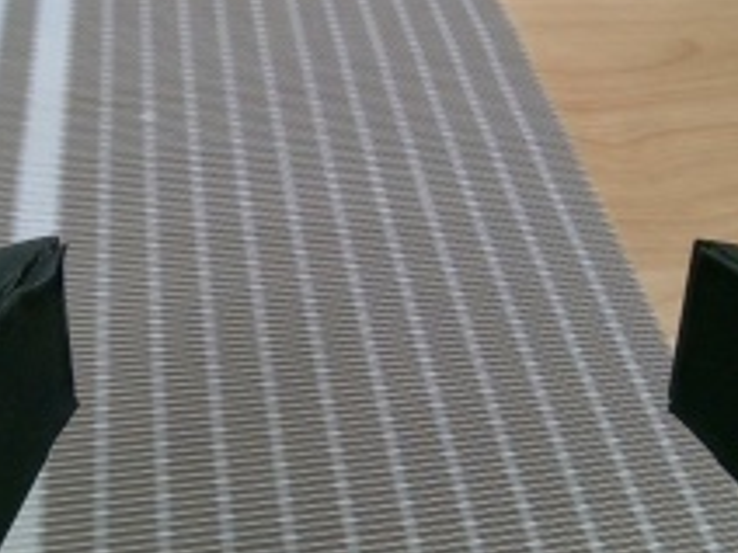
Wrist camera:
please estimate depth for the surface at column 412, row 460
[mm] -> About 170 millimetres.
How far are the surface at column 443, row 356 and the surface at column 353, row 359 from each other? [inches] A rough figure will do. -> About 1 inch, straight-line.
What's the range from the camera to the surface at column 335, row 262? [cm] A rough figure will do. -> The camera is 20 centimetres from the surface at column 335, row 262.
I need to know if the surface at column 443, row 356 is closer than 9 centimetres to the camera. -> No.
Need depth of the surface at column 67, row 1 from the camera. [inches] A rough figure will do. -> Maybe 10 inches.
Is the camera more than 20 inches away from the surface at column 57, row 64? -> No.
